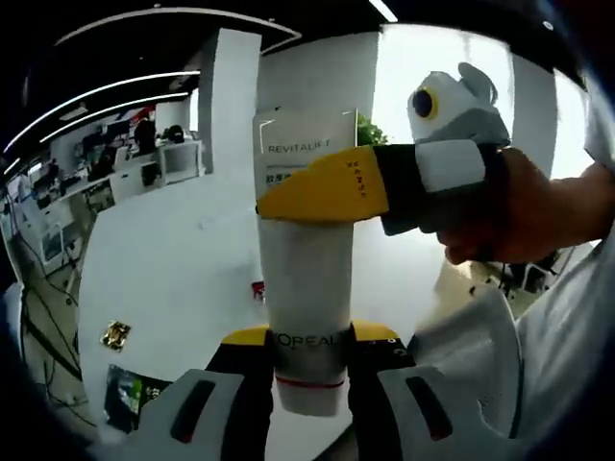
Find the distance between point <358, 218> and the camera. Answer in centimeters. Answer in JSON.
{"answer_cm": 6.7}

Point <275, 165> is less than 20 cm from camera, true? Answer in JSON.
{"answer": true}

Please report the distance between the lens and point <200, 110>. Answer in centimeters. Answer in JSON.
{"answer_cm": 230.6}

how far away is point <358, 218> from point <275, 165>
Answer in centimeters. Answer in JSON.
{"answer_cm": 4.4}

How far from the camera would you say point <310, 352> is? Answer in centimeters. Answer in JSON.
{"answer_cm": 8.5}

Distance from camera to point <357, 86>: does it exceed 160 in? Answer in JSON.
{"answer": false}

